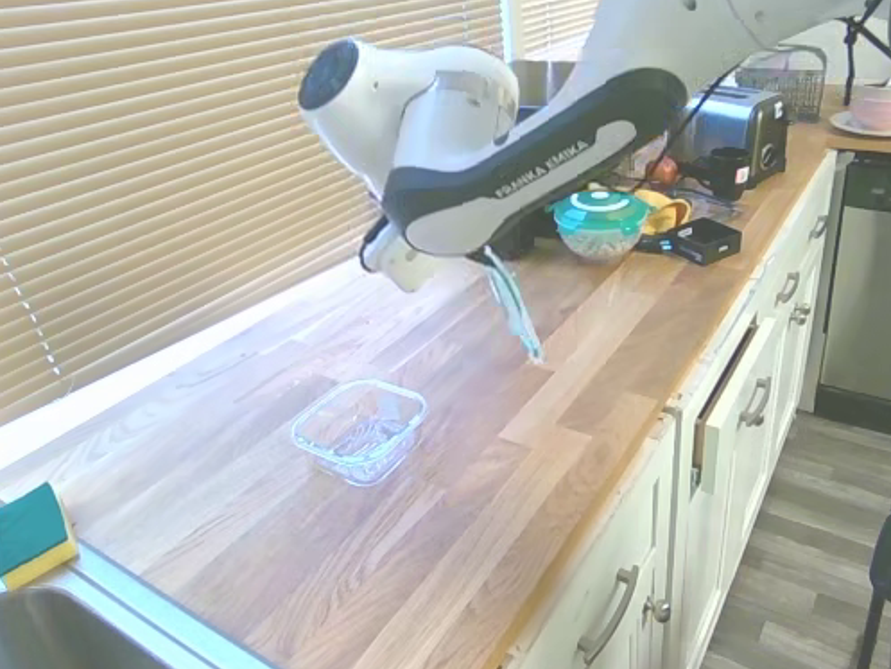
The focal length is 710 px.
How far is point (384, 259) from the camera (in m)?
0.713
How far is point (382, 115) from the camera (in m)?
0.587
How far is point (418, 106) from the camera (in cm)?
56.6
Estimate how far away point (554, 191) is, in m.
0.514
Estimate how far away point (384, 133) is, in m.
0.598
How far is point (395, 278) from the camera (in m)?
0.739
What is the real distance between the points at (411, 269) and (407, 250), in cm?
2.6
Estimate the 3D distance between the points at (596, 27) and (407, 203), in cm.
18.7
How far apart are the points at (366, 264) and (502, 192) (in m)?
0.257
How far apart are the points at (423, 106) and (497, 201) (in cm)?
10.7
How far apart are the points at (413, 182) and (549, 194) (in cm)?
10.3
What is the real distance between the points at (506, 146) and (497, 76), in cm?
11.5
